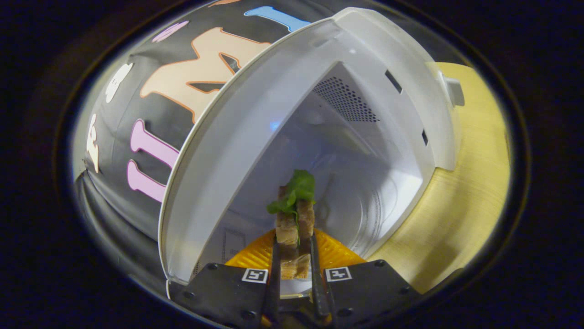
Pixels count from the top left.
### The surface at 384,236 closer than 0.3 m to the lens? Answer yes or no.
yes

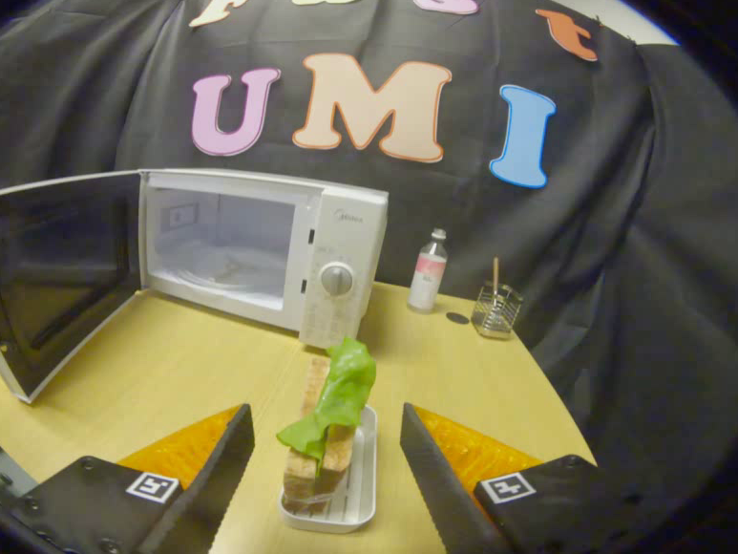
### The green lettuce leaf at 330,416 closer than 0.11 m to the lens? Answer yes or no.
no

